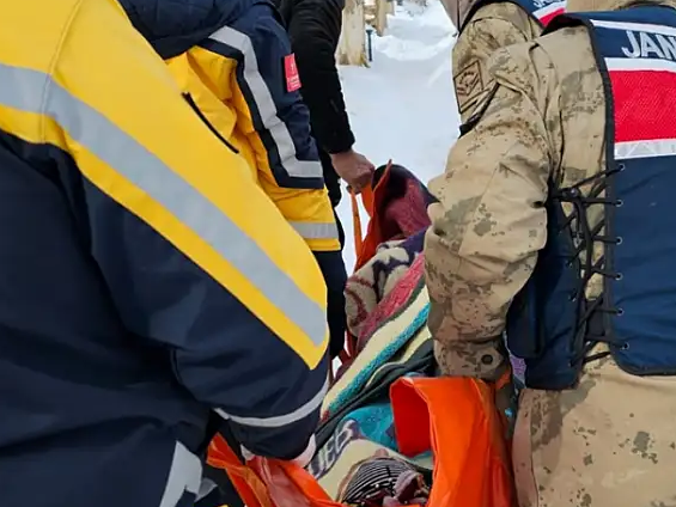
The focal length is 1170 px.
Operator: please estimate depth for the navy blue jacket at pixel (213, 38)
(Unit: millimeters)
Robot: Its depth is about 2233mm.
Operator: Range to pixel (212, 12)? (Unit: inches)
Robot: Depth: 87.1in.
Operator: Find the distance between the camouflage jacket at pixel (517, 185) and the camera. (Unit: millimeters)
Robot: That's 1841mm.
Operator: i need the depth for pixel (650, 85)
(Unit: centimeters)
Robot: I'd say 186.2cm.
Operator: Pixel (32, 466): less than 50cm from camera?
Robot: No
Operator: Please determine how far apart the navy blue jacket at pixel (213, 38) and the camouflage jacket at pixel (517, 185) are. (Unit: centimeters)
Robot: About 73.1cm, straight-line.
